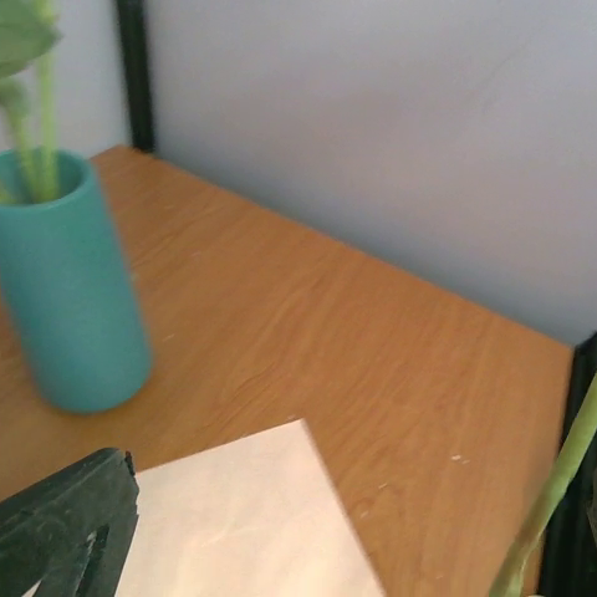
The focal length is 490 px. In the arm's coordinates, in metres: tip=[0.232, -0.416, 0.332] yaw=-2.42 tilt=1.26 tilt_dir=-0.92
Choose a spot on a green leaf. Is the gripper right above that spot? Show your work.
Green leaf: pixel (13, 36)
Spot straight below the gripper: below the image
Offset right in the image ≈ -0.175 m
Offset up in the image ≈ 0.221 m
Image right, in the arm's axes = (cos(yaw), sin(yaw)) = (cos(-2.42), sin(-2.42)) = (-0.751, -0.661)
Image up, in the arm's axes = (-sin(yaw), cos(yaw)) = (0.661, -0.751)
Move = offset right * image right + offset up * image up = -0.175 * (-0.751, -0.661) + 0.221 * (0.661, -0.751) = (0.278, -0.050) m
Target = tip + move = (0.232, -0.416) + (0.278, -0.050) = (0.510, -0.466) m
Distance to move = sqrt(0.278^2 + (-0.050)^2) = 0.282 m
Lined up (within 0.02 m)? 0.282 >= 0.02, so no
